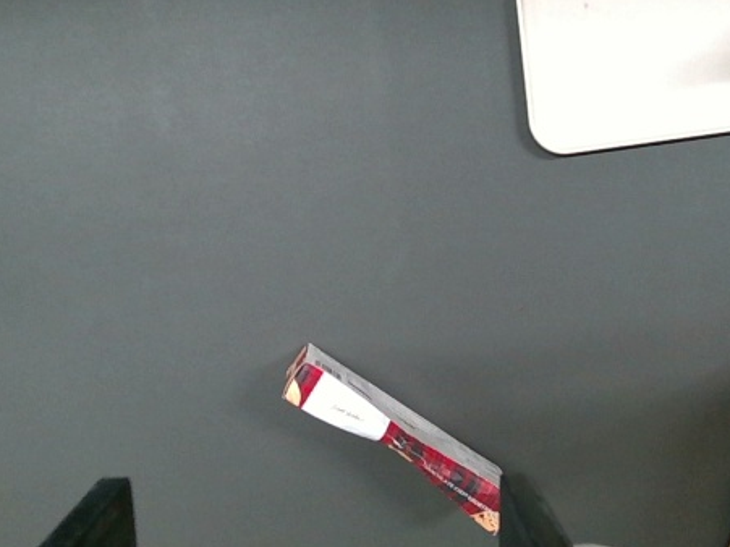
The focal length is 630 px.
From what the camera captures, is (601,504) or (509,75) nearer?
(509,75)

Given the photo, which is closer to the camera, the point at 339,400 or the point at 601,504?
the point at 339,400

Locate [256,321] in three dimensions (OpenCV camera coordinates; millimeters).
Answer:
(-108, 48, 623)

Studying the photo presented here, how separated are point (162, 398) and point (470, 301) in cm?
32.5

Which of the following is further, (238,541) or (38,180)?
(238,541)

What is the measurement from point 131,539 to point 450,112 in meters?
0.523

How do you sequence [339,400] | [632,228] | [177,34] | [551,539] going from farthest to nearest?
[632,228]
[177,34]
[339,400]
[551,539]

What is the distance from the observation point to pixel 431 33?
0.595 metres

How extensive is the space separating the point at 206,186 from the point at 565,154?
35.0 centimetres

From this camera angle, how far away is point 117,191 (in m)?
0.603

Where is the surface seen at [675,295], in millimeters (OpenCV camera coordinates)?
(313, 22, 635)

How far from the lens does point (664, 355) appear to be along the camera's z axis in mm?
642

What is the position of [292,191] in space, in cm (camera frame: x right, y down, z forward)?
(-7.1, -7.9, 60.9)

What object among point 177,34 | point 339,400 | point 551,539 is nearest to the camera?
point 551,539

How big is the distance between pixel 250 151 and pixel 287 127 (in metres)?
0.043

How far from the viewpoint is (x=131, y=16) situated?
0.584m

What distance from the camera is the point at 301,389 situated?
546 millimetres

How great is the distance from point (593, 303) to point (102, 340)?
1.615 ft

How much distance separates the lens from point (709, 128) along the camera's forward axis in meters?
0.613

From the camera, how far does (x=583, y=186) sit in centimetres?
61.8

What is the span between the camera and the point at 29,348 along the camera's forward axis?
0.619 meters

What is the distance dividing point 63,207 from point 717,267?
65.0 cm

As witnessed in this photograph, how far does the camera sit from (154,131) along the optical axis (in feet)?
1.959
